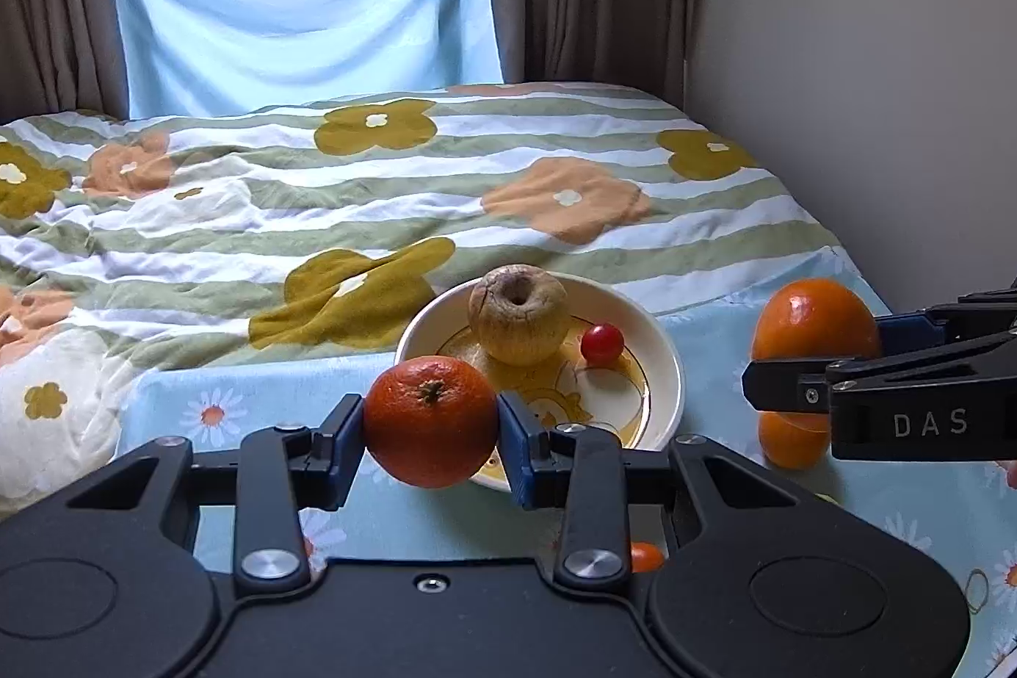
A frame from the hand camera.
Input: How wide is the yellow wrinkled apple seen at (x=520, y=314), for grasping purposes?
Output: approximately 70 mm
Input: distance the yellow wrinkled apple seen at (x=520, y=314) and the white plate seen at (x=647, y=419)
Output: approximately 113 mm
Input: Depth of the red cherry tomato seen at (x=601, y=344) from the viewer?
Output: approximately 377 mm
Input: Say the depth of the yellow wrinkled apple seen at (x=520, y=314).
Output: approximately 357 mm
